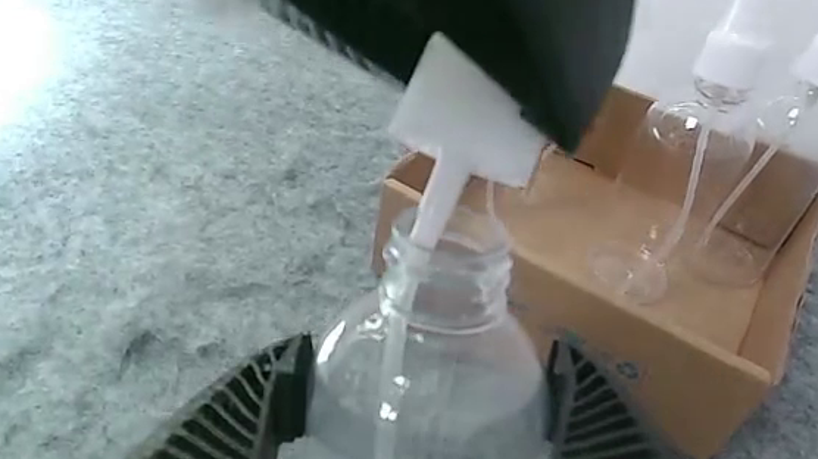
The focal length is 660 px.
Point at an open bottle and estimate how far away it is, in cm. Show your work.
Location: (421, 456)
Edge pixels: (313, 382), (546, 406)
Size in pixels = √((546 - 313)² + (406 - 382)²) = 234 px
True size ≈ 4.2 cm
Depth = focal length × true size / size in pixels = 660 × 4.2 / 234 = 11.8 cm
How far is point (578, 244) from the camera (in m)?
0.334
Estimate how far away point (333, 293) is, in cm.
29.8
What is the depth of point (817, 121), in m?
0.418
